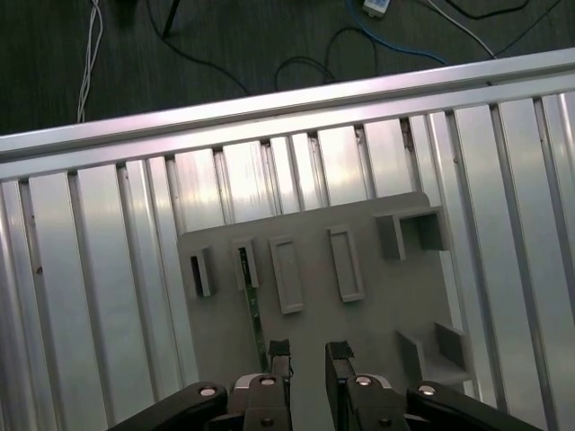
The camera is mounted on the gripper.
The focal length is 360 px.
Operator: I need to know which of the point at [71, 234] and the point at [207, 98] is farther from the camera. Answer in a sentence.
Robot: Depth comparison of the point at [71, 234] and the point at [207, 98]: the farther is the point at [207, 98].
Operator: Can you estimate how far the grey holder plate at [394, 296] is from the point at [57, 321]? Roughly is fine. Answer in a sentence.
Robot: distance from the point at [57, 321] to the grey holder plate at [394, 296] is roughly 0.27 m
Operator: How far back from the lens is the grey holder plate at [394, 296]? Roughly is fine. Answer in a sentence.
Robot: Seen from the camera, the grey holder plate at [394, 296] lies at a depth of 0.29 m.
Operator: In this picture, how far from the camera is the slatted aluminium worktop at [108, 268]? Roughly is fine. Answer in a sentence.
Robot: From where the picture was taken, the slatted aluminium worktop at [108, 268] is about 0.29 m away.
